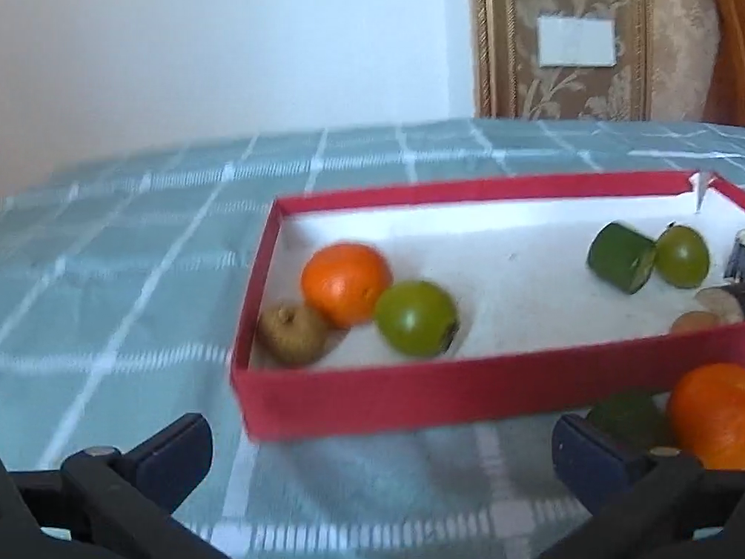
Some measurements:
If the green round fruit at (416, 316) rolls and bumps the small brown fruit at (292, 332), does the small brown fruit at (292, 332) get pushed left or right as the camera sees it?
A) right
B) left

B

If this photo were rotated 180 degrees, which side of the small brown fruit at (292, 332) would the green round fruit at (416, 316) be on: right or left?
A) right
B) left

B

